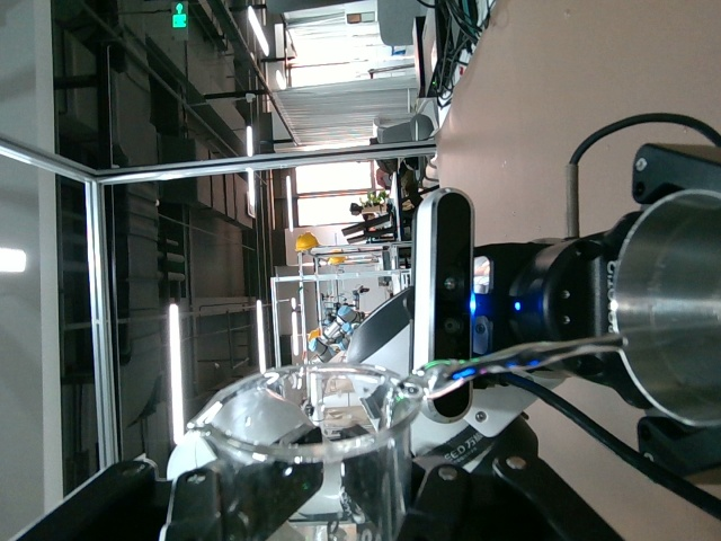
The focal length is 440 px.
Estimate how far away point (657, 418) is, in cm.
16.6
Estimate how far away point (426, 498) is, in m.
0.103
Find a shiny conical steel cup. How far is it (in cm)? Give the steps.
Pixel: (667, 292)
Edges: (666, 197), (666, 413)
Size in pixels = 413 - 197 = 216 px
Actual size ≈ 7.3 cm
Distance = focal length × actual size / size in pixels = 440 × 7.3 / 216 = 14.9 cm
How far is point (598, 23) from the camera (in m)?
0.432
